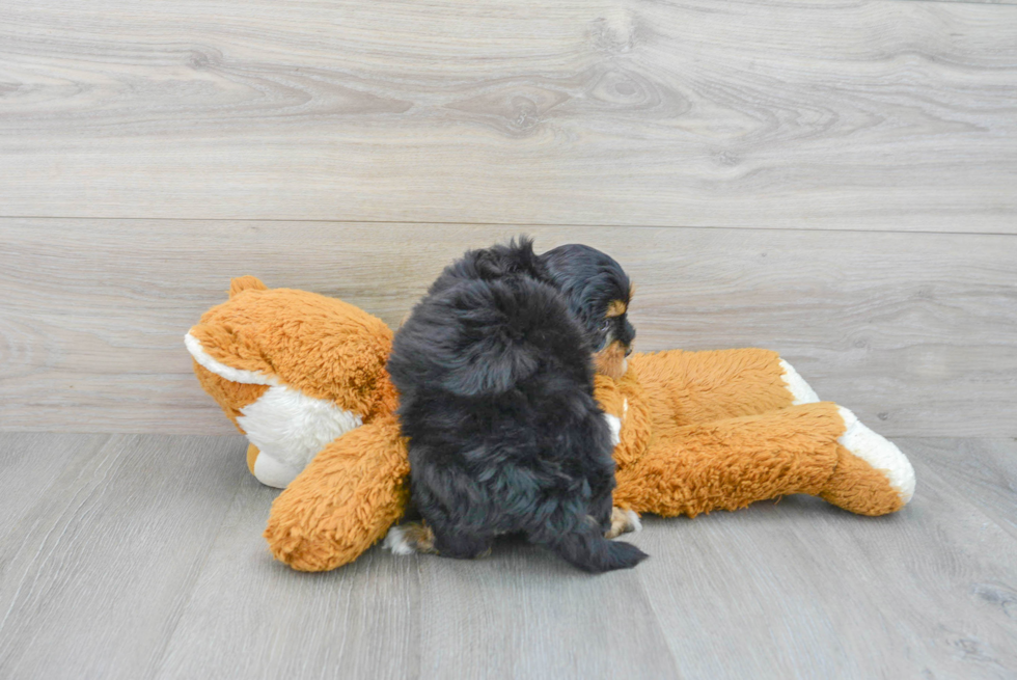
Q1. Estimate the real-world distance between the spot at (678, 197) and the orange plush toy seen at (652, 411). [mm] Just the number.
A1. 195

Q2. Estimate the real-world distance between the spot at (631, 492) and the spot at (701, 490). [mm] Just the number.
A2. 55

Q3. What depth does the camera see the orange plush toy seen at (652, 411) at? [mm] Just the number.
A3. 773

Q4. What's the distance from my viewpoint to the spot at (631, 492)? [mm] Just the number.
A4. 722

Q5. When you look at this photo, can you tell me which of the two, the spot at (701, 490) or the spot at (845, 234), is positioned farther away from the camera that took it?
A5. spot at (845, 234)

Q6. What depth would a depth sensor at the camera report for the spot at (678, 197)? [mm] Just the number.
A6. 830

